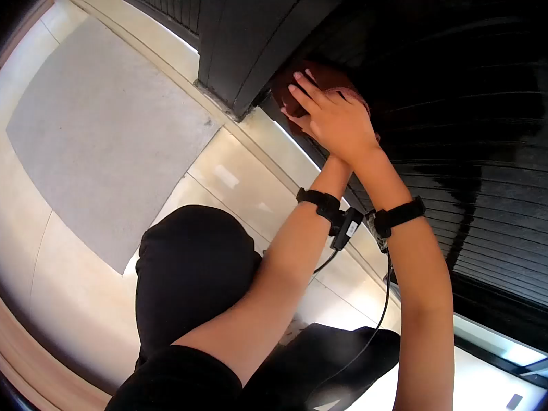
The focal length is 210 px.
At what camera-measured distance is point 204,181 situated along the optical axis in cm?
50.5

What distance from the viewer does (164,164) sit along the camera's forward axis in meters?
0.47

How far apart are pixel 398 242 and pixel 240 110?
0.40 meters

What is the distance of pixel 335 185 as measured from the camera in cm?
29.8

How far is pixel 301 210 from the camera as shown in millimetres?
283

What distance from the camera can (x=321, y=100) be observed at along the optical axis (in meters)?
0.27

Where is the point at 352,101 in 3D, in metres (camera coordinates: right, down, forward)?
(0.105, -0.143, 0.248)

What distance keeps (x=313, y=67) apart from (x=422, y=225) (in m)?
0.24

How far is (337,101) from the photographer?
0.838 ft

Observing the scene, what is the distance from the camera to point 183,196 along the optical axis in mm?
490

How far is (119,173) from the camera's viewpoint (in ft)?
1.42

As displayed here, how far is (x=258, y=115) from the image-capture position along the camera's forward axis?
1.507 feet

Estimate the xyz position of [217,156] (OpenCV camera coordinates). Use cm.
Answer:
(-14.5, -12.5, 51.3)

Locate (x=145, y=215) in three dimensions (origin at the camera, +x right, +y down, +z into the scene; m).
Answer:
(-0.323, 0.021, 0.455)
